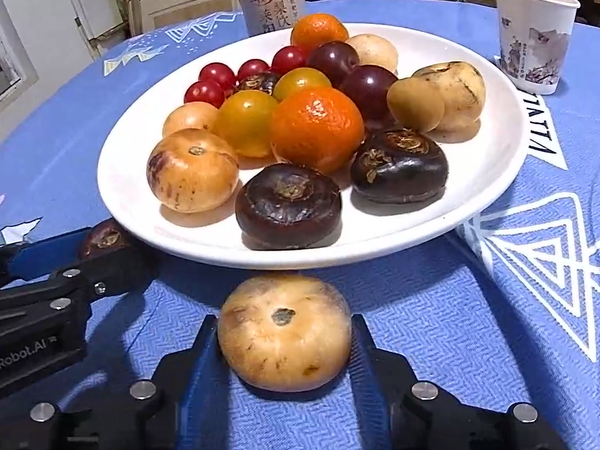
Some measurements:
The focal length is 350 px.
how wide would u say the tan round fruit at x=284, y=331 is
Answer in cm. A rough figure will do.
Around 4 centimeters.
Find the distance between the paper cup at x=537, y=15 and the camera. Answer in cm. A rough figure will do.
Around 16 centimeters.
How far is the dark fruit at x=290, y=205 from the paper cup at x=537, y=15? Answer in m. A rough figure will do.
Around 0.23 meters.
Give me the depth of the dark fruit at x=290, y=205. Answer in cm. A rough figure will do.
Around 13 centimeters.
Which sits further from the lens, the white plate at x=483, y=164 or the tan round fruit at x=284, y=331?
The white plate.
